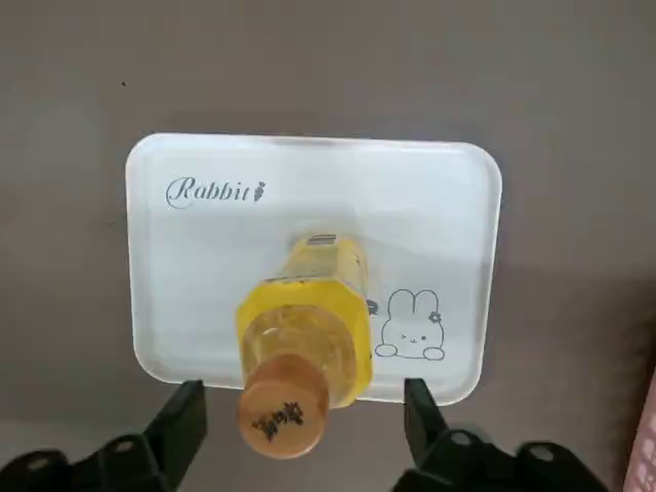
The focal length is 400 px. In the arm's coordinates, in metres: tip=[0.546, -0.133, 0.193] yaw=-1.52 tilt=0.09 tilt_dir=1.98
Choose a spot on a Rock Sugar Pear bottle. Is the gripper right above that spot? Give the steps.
Rock Sugar Pear bottle: pixel (329, 296)
Where the gripper would land: (307, 386)
Error right in the image ≈ 0.008 m
Error up in the image ≈ 0.032 m
Image right, in the arm's axes = (cos(yaw), sin(yaw)) = (cos(-1.52), sin(-1.52)) = (0.051, -0.999)
Image up, in the arm's axes = (-sin(yaw), cos(yaw)) = (0.999, 0.051)
Move = error right · image right + error up · image up = 0.008 · (0.051, -0.999) + 0.032 · (0.999, 0.051) = (0.032, -0.006) m
Target = tip + move = (0.546, -0.133) + (0.032, -0.006) = (0.578, -0.139) m
Distance to move = √(0.032² + (-0.006)²) = 0.033 m
Lined up (within 0.02 m)? 0.033 ≥ 0.02, so no
